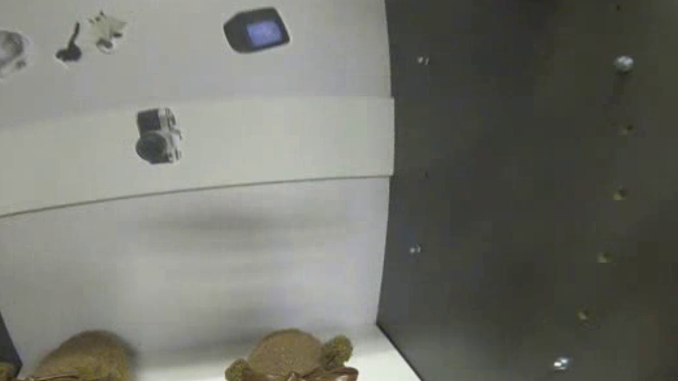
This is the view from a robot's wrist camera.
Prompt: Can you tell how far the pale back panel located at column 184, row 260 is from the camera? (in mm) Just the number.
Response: 327

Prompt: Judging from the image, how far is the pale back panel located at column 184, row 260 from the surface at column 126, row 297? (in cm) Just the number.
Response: 6.2

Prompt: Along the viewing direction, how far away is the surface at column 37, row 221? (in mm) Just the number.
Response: 269

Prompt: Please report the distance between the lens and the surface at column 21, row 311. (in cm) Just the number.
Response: 26.6

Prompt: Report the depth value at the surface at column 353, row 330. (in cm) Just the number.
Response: 38.8

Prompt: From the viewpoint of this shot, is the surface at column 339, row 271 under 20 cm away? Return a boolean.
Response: false

